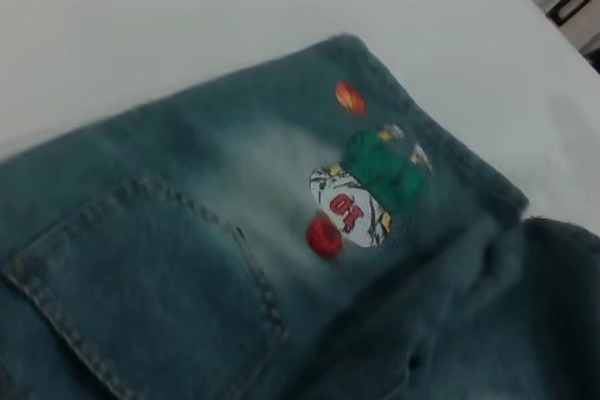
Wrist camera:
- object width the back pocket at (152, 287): 11.6 cm.
